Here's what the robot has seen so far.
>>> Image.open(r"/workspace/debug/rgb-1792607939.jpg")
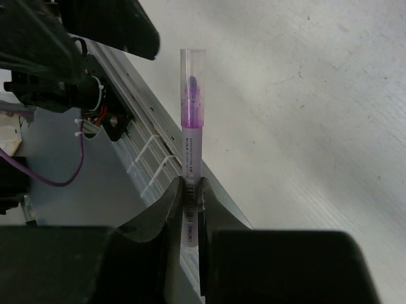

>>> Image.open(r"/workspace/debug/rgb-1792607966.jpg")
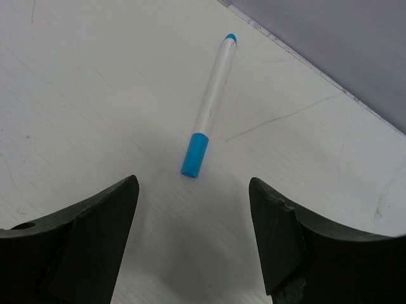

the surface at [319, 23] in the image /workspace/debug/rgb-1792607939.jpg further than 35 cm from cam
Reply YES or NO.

NO

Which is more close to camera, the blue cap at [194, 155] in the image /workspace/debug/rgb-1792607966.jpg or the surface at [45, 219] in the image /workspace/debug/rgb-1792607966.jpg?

surface at [45, 219] in the image /workspace/debug/rgb-1792607966.jpg

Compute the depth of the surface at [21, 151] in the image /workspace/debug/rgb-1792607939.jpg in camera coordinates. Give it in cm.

77.2

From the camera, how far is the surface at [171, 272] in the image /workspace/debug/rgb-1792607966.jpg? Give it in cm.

16.0

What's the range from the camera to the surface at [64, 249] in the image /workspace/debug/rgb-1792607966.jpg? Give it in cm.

7.2

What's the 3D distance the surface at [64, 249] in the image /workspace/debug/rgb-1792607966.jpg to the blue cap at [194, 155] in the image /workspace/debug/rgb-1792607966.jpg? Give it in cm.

11.2

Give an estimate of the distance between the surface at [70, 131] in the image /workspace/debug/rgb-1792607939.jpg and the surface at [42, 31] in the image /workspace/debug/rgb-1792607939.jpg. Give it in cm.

53.6

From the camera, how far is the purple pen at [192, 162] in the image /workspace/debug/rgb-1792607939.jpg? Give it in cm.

13.5

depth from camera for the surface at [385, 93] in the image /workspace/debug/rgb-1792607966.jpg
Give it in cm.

19.6

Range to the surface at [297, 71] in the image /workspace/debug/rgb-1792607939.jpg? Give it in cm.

25.9

